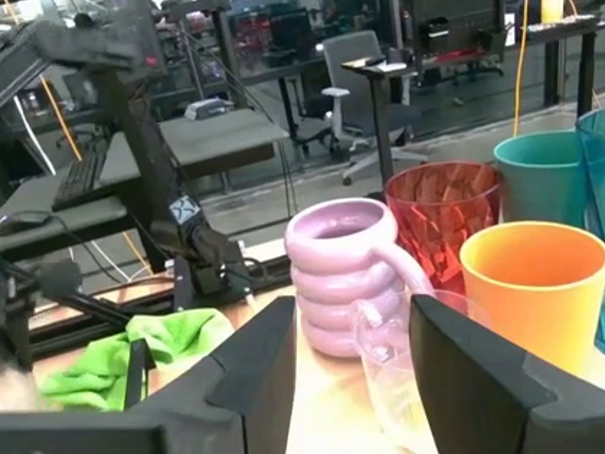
> Give me the depth of the cups at pixel (398, 381). Use feet. Just the number.
0.9
> Determine the distance from point (100, 352) to the cups at pixel (398, 381). Use feet. Just the number.
1.7
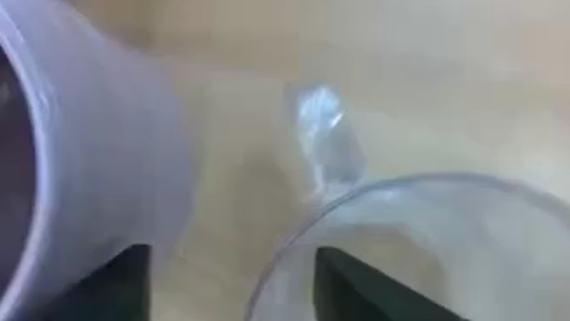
> Give me the depth of point (205, 292). Use feet. Just the number.
0.6
> Determine the distance from point (351, 205) to point (435, 54). Use feet. Just the number.
0.2
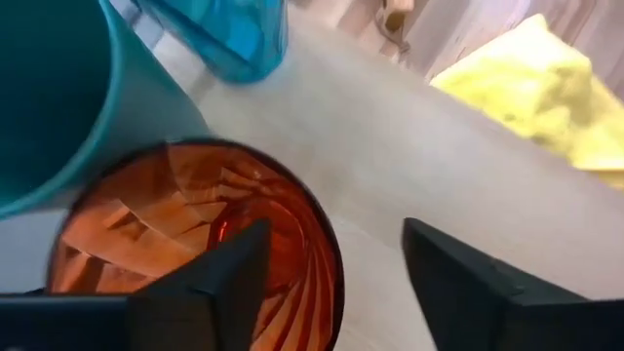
> Give me the depth of point (356, 101). Use feet. Just the number.
0.7
> Determine the distance from point (230, 58) to point (595, 18). Use feet. Just the number.
1.4
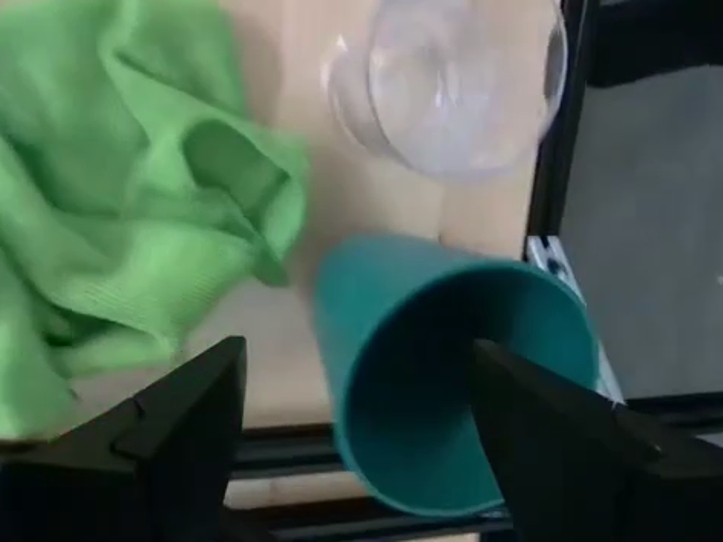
> Give me the depth of point (250, 78). Use feet. Just the number.
0.8
> Determine the distance from point (408, 204) to point (532, 400). Use feet. Just the number.
0.7
